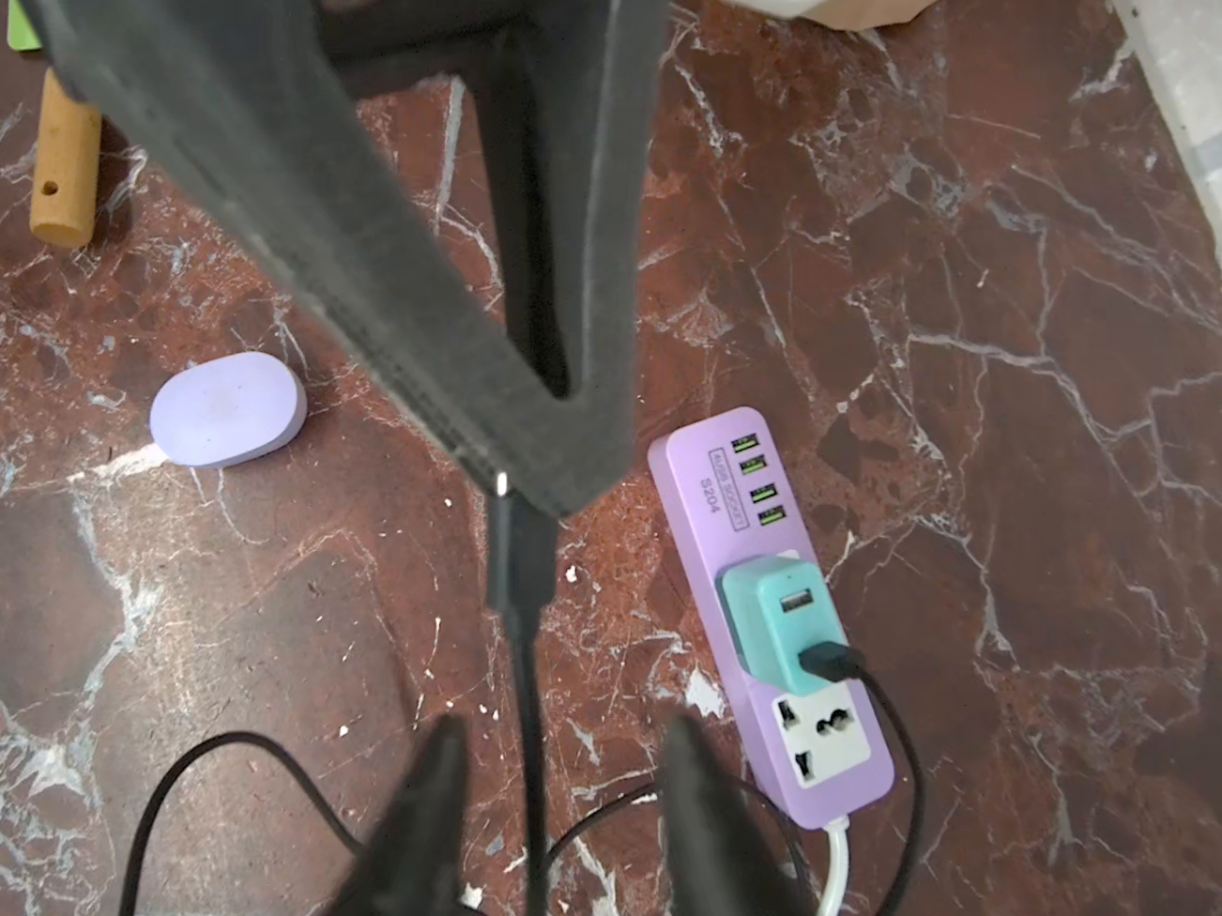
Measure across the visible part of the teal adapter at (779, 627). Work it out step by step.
Real size ≈ 4.0 cm
Edge pixels: (735, 643), (833, 608)
Apparent size = √((833 - 735)² + (643 - 608)²) = 104 px
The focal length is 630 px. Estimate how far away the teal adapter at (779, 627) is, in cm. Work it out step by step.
Depth = focal length · real size / apparent size = 630 · 4.0 / 104 = 24.2 cm
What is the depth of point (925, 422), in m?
0.328
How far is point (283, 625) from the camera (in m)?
0.274
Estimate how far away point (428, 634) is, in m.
0.280
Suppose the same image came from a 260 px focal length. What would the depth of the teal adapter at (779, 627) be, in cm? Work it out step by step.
Depth = focal length · real size / apparent size = 260 · 4.0 / 104 = 10.0 cm
